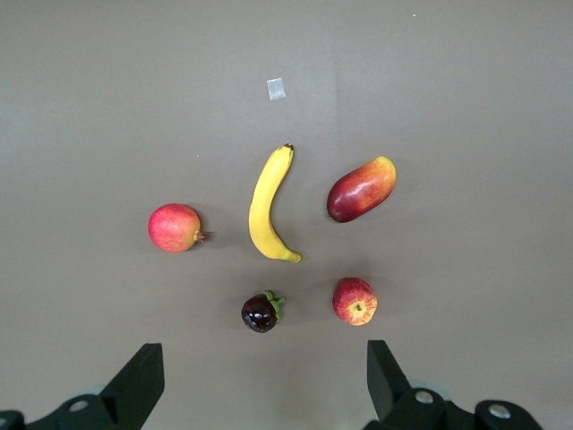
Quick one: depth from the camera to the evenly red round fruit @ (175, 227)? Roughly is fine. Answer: 20 in.
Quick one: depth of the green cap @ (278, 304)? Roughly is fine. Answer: 23 in.
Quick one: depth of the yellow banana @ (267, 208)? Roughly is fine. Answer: 21 in.
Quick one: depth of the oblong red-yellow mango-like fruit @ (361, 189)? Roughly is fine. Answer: 20 in.
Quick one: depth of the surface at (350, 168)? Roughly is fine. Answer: 22 in.
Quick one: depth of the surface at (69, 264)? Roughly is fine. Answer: 24 in.
